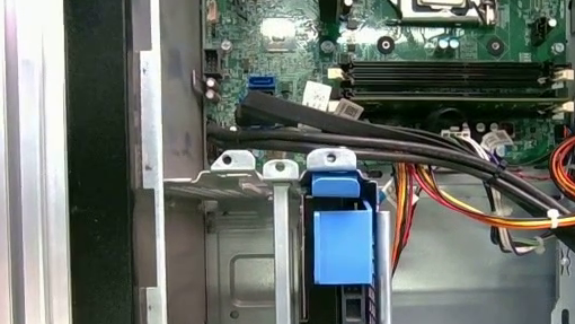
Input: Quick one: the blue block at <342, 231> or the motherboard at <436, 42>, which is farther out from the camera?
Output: the motherboard
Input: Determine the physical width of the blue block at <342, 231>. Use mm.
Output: 20 mm
